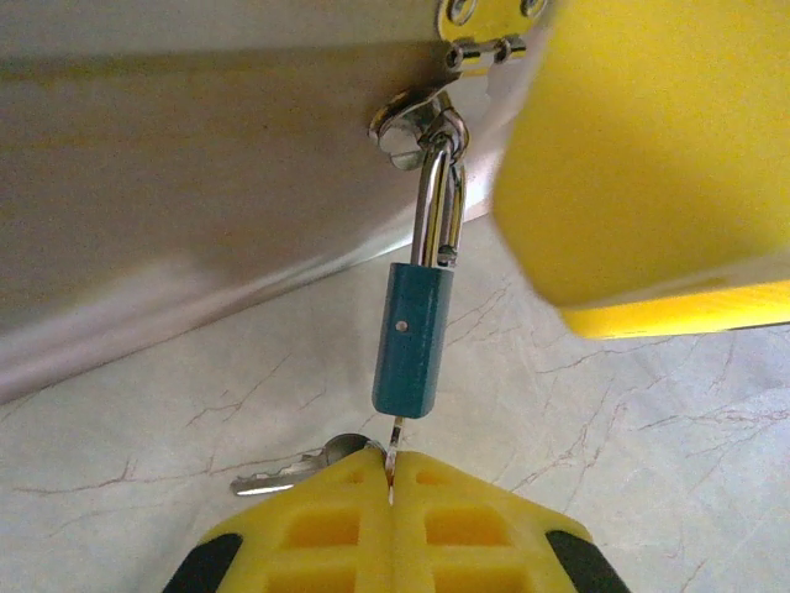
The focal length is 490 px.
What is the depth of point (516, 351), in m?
0.135
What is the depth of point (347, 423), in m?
0.108
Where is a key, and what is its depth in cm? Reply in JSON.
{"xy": [267, 482], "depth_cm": 9.6}
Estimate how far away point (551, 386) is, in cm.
13.3
